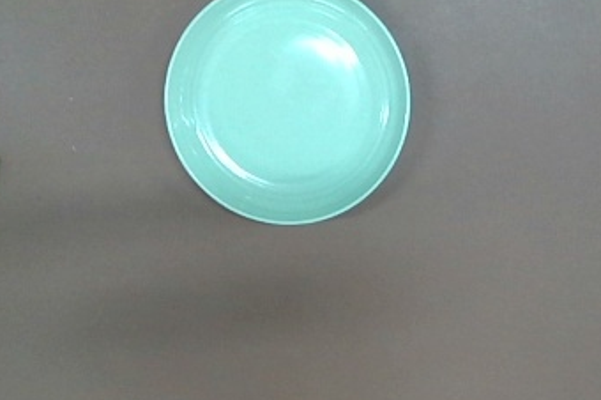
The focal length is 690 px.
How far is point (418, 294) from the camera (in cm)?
59.8
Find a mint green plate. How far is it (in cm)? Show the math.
Pixel: (285, 75)
Edges: (165, 100), (409, 100)
Size in pixels = 409 - 165 = 244 px
True size ≈ 19.7 cm
Distance = focal length × true size / size in pixels = 690 × 19.7 / 244 = 55.7 cm
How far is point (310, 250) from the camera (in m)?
0.594
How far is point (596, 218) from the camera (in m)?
0.586
